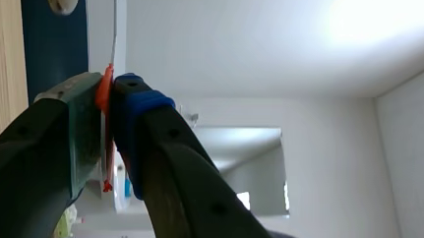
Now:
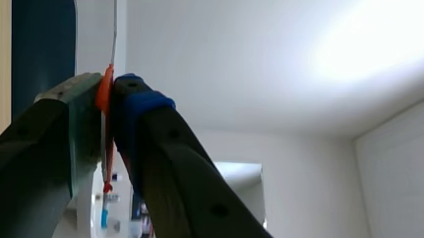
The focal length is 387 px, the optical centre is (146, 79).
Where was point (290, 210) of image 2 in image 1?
[311, 173]
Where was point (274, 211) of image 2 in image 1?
[295, 173]
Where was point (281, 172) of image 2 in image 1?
[301, 136]
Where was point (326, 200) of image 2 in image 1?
[346, 161]
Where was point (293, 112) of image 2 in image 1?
[311, 75]
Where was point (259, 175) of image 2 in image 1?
[278, 139]
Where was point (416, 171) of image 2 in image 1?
out of view
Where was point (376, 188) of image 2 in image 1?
[398, 147]
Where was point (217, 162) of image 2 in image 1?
[236, 129]
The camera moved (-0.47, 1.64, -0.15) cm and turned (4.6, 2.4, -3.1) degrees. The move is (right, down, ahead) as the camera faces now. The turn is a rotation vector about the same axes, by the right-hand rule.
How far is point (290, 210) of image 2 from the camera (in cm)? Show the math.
Same point in image 1: (311, 173)
Lens distortion: small
With the camera's turn undone = (311, 173) rotated by (-4.6, -2.4, 3.1) degrees = (290, 213)
Parallax in y = 213 - 210 = 3 px, too small to triangulate
Depth: about 255.9 cm
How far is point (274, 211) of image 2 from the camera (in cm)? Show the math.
Same point in image 1: (295, 173)
Lens distortion: small
With the camera's turn undone = (295, 173) rotated by (-4.6, -2.4, 3.1) degrees = (274, 213)
Parallax in y = 213 - 211 = 2 px, too small to triangulate
Depth: about 256.2 cm
